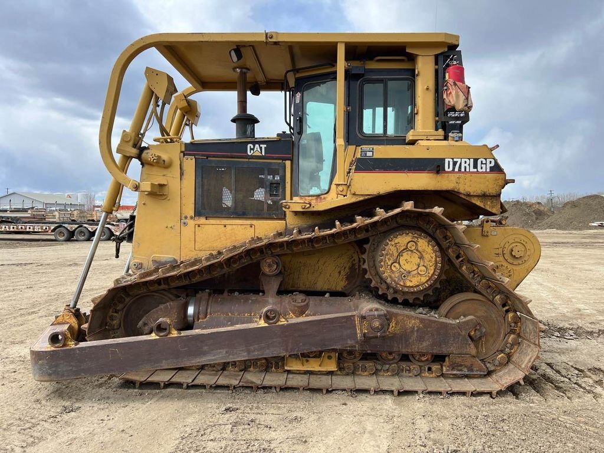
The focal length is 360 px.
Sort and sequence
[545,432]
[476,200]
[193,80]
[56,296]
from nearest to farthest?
[545,432] → [476,200] → [193,80] → [56,296]

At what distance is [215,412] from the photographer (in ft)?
10.0

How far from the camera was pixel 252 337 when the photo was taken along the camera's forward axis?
3252 mm

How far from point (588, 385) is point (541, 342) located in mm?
1319

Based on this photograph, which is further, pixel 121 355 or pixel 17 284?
pixel 17 284

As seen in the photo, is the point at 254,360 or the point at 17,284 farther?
the point at 17,284

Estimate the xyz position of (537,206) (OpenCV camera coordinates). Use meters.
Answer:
(28.42, -2.46, 43.56)

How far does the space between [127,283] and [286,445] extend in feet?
6.51

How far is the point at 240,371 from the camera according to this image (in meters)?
3.57

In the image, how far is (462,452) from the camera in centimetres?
256

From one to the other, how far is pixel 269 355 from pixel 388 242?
150cm

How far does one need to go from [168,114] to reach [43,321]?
3821 millimetres

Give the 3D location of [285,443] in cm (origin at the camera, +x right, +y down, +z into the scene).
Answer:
(-12, 159, 265)

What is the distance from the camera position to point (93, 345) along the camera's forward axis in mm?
3227

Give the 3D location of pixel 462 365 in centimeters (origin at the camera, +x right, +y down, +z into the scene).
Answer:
(154, 133, 345)

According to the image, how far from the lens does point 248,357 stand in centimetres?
327

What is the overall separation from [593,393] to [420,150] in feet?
9.36

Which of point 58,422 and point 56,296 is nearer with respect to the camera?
point 58,422

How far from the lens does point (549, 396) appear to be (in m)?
3.36

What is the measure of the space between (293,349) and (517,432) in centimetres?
188

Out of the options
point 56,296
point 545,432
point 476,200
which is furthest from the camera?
point 56,296

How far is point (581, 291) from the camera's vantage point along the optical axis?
26.7 ft

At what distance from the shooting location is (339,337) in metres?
3.27
